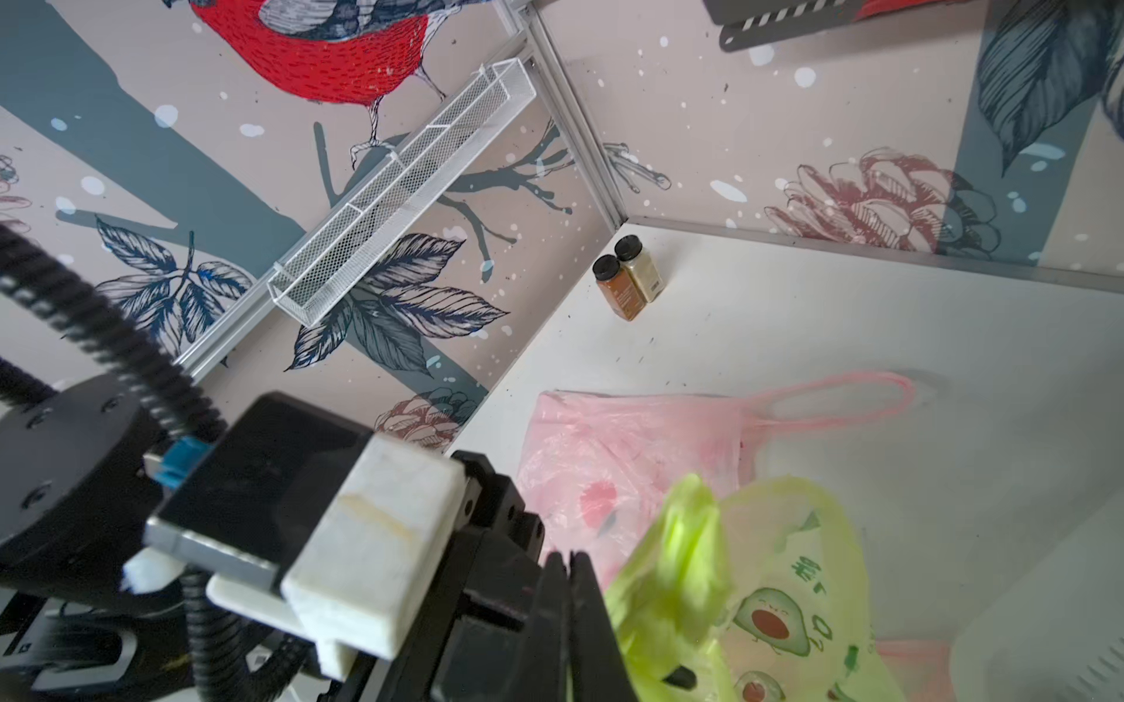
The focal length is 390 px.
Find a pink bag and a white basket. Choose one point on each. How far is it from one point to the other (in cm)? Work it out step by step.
Pink bag: at (610, 451), depth ≈ 54.8 cm
White basket: at (325, 264), depth ≈ 53.3 cm
Offset in the image plane ≈ 45.6 cm
Depth offset = 54.8 - 53.3 = 1.5 cm
Distance = √(offset in the image plane² + depth offset²) = √(45.6² + 1.5²) = 45.6 cm
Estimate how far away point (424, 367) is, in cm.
72.8
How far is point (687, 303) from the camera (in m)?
0.633
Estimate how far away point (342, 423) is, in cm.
8.9
